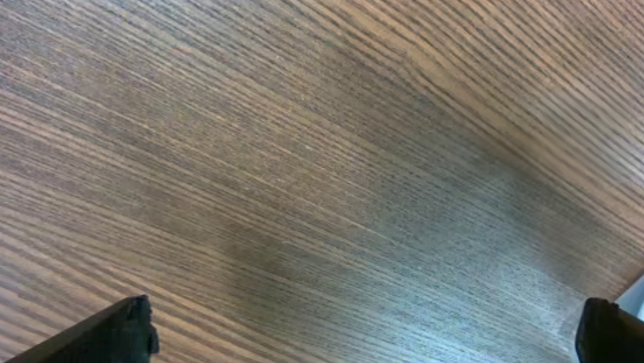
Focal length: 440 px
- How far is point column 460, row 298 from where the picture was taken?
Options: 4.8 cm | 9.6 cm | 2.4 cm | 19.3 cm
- 19.3 cm
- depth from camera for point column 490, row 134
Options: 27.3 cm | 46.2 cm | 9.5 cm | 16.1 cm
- 16.1 cm
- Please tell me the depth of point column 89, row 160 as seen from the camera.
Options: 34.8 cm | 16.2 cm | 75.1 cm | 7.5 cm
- 16.2 cm
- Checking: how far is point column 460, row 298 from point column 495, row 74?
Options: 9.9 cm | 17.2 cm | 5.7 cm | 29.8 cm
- 9.9 cm
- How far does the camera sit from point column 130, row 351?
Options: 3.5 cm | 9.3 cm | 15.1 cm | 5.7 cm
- 9.3 cm
